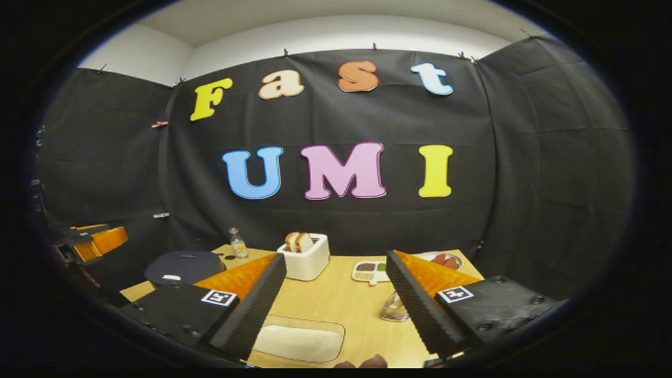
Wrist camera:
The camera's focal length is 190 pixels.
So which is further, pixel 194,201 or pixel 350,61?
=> Pixel 194,201
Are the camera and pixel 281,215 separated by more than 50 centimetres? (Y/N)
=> Y
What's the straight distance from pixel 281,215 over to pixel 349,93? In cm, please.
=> 71 centimetres
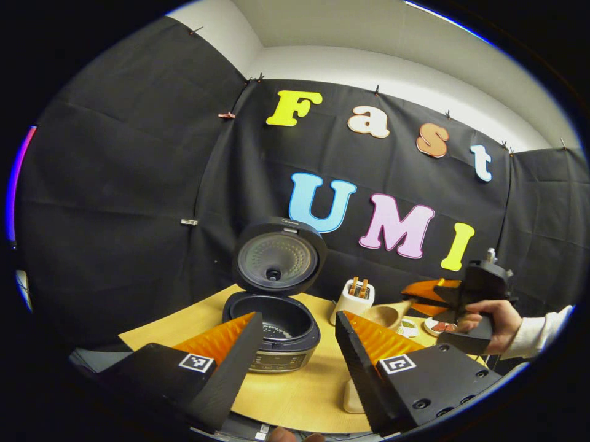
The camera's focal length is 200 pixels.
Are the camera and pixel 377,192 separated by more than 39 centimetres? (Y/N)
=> Y
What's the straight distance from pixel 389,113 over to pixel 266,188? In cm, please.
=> 91 centimetres
